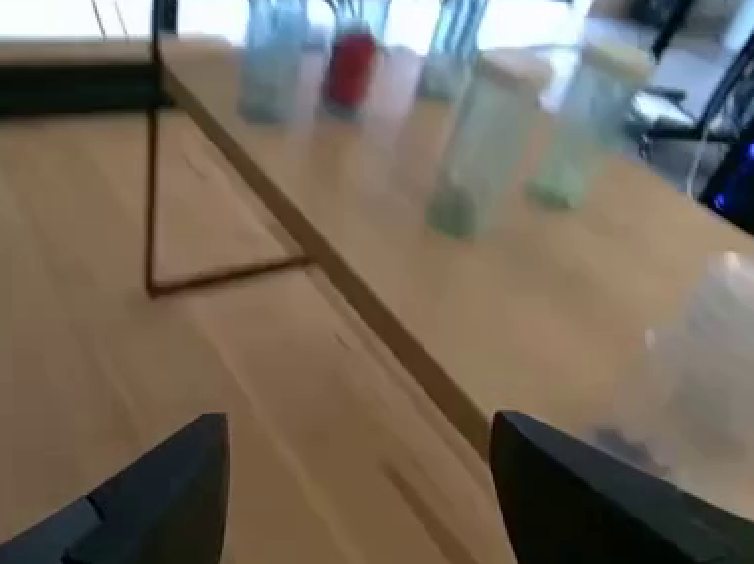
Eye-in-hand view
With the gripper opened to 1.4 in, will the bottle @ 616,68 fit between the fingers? Yes.
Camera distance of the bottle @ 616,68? 228 mm.
